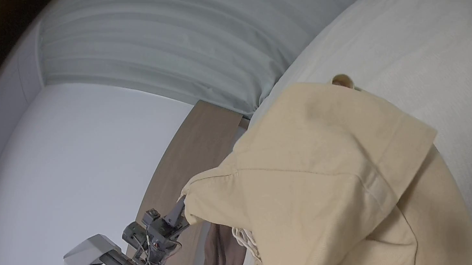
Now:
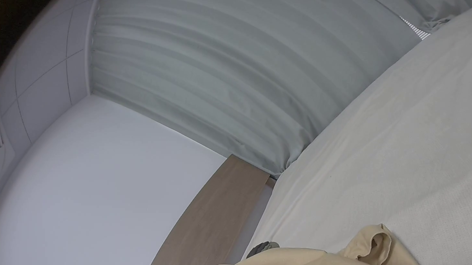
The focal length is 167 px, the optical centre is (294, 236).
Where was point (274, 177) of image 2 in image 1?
[247, 117]
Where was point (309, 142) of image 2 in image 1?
[281, 73]
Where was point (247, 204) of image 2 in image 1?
[222, 147]
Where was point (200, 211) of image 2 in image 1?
[173, 161]
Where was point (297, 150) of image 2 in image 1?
[268, 85]
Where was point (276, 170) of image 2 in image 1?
[249, 109]
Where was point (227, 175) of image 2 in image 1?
[197, 121]
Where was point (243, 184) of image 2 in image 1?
[216, 127]
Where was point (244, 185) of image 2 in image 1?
[216, 128]
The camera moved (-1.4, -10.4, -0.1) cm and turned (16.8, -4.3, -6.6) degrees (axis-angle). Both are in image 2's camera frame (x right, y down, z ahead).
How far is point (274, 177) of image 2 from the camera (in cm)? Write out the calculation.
Match in image 1: (247, 117)
Lens distortion: too large to triangulate
Estimated depth ≈ 144.5 cm
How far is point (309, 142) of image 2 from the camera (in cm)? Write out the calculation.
Match in image 1: (281, 73)
Lens distortion: too large to triangulate
Estimated depth ≈ 110.2 cm
